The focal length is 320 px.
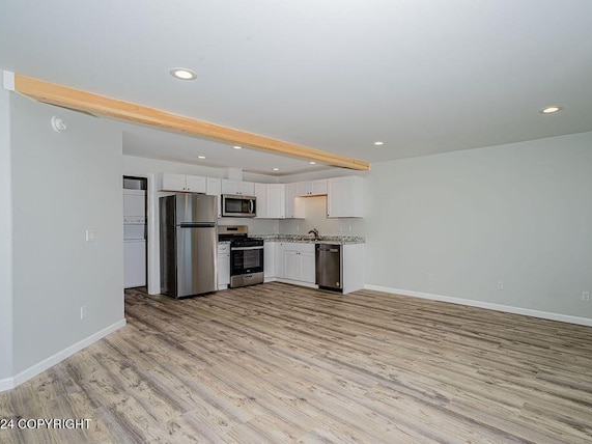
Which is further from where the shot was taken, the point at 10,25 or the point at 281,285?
the point at 281,285

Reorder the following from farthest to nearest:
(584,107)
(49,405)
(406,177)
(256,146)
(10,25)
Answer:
(406,177), (256,146), (584,107), (49,405), (10,25)

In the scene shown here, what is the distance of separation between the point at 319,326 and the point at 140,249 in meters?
4.43

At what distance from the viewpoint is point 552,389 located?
246 cm

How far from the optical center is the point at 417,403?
231 cm

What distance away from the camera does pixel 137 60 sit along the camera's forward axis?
2.28 m

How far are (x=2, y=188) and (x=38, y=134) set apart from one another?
61 cm

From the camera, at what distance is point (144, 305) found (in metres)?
5.11

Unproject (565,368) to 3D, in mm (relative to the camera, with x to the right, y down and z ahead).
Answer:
(2431, 1322, 2811)

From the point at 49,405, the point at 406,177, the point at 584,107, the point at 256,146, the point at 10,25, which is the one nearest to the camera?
the point at 10,25

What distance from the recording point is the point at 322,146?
15.8ft

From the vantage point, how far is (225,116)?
3457 mm

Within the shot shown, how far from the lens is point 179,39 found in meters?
2.01

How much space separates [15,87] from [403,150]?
15.3 ft

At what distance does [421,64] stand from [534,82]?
108 cm

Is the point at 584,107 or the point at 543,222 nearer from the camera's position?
the point at 584,107

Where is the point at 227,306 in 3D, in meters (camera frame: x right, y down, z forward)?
(-1.07, 1.33, 5.04)

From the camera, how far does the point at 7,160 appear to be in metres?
2.58

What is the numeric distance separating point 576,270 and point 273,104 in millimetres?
4398

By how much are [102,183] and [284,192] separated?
4273 mm

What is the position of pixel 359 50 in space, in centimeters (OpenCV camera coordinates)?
(42, -113, 210)

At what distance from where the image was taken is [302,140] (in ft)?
14.7
